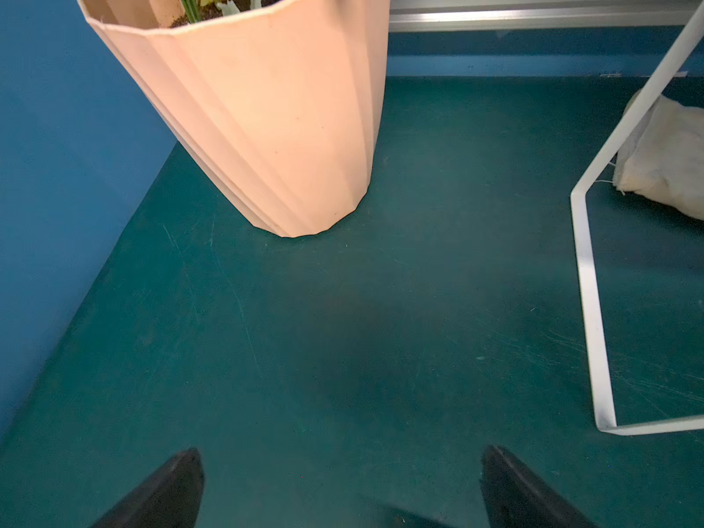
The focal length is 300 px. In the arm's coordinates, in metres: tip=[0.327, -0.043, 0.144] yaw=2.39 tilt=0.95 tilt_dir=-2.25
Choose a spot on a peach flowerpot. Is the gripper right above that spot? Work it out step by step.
Peach flowerpot: at (266, 115)
Where the gripper would land: (362, 443)
Offset right in the image ~ -0.041 m
Offset up in the image ~ 0.153 m
Image right, in the arm's axes = (cos(yaw), sin(yaw)) = (cos(2.39), sin(2.39)) = (-0.731, 0.683)
Image up, in the arm's axes = (-sin(yaw), cos(yaw)) = (-0.683, -0.731)
Move = offset right * image right + offset up * image up = -0.041 * (-0.731, 0.683) + 0.153 * (-0.683, -0.731) = (-0.075, -0.140) m
Target = tip + move = (0.327, -0.043) + (-0.075, -0.140) = (0.252, -0.183) m
Length of the move = sqrt((-0.075)**2 + (-0.140)**2) = 0.159 m
Lined up (within 0.02 m)? 0.159 >= 0.02, so no
